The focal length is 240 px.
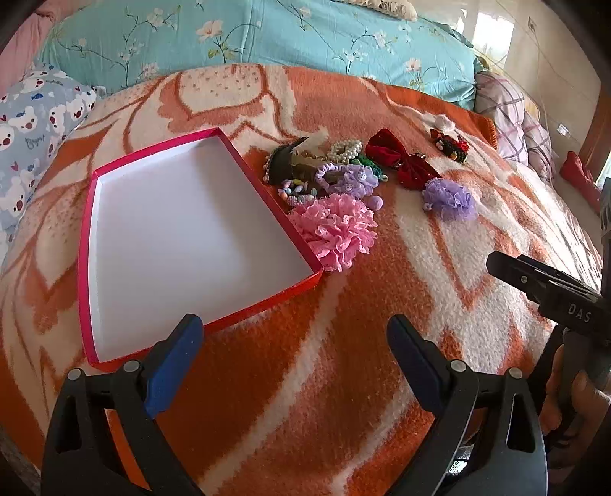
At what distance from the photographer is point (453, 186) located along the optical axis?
26.2 cm

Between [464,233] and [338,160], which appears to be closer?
[464,233]

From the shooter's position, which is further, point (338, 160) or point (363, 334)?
point (338, 160)

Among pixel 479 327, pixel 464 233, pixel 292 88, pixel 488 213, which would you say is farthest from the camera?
pixel 292 88

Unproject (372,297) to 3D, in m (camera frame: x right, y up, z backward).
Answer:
(0.071, -0.042, -0.202)

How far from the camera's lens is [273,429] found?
14.1cm

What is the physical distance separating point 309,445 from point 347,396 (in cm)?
5.1

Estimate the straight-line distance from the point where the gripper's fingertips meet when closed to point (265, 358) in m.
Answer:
0.071

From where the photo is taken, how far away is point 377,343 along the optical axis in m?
0.177

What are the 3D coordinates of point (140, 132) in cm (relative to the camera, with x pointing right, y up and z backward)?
(-29.6, 22.8, -34.1)

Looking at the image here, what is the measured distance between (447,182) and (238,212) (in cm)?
27.9

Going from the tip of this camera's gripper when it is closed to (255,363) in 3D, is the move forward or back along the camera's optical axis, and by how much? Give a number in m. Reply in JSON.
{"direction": "forward", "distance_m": 0.040}

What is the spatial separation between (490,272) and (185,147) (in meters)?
0.402

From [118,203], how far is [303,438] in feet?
1.097

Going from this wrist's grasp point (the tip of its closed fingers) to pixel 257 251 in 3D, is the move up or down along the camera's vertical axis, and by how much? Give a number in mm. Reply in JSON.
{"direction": "up", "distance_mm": 34}

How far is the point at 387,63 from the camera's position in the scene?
1.590ft

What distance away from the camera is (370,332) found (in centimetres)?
18.5

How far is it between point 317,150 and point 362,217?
0.200 m

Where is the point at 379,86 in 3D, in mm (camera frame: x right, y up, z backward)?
(228, 441, -491)

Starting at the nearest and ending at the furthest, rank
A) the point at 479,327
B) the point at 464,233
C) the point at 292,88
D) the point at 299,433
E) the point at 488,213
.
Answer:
the point at 299,433 → the point at 479,327 → the point at 464,233 → the point at 488,213 → the point at 292,88

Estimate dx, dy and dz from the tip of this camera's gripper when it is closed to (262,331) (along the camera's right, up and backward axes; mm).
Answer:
(-26, -33, -57)

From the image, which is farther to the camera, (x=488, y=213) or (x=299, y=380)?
(x=488, y=213)

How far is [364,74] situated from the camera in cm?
50.4

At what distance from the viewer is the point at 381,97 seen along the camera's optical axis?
492 mm

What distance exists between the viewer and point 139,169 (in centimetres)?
28.3

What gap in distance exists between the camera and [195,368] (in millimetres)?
160

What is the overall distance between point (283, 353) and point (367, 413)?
86 mm
